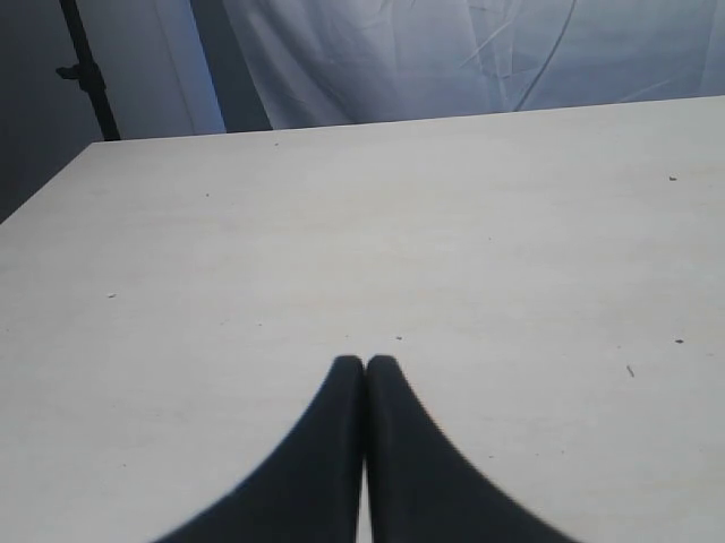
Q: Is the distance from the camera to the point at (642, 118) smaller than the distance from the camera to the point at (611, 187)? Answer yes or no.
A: no
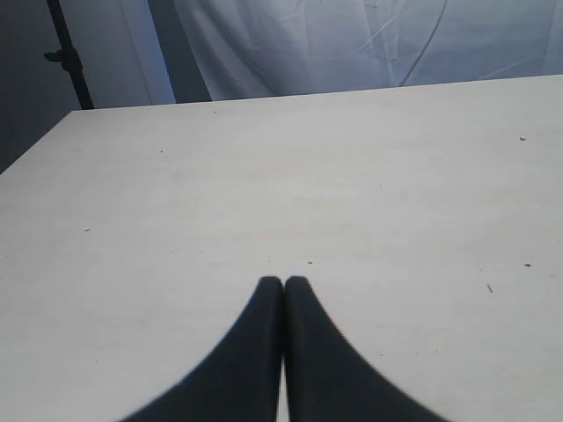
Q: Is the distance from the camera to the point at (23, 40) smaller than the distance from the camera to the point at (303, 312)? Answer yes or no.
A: no
